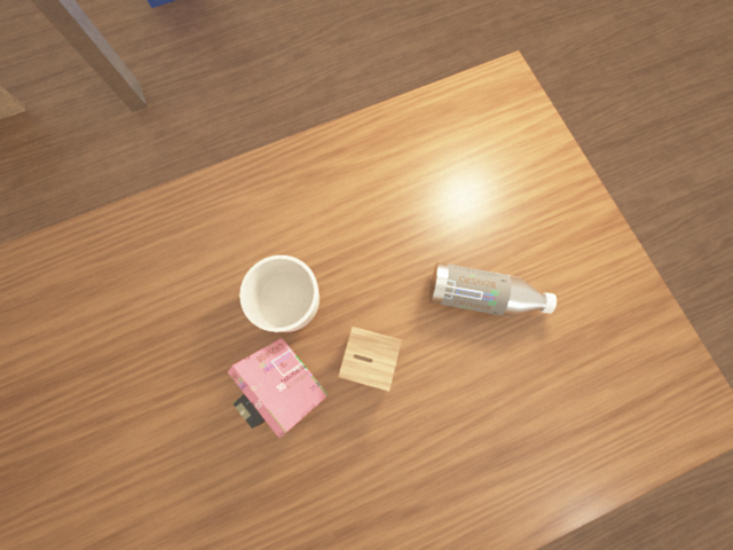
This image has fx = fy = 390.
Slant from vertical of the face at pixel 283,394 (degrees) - 40°
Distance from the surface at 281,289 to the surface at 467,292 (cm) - 29.6 cm
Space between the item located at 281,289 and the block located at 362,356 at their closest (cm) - 6.1 cm
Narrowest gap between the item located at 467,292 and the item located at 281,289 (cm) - 17.2 cm
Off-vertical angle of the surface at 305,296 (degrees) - 90°
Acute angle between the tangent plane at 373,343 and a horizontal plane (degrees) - 0°
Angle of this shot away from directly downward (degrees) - 14°
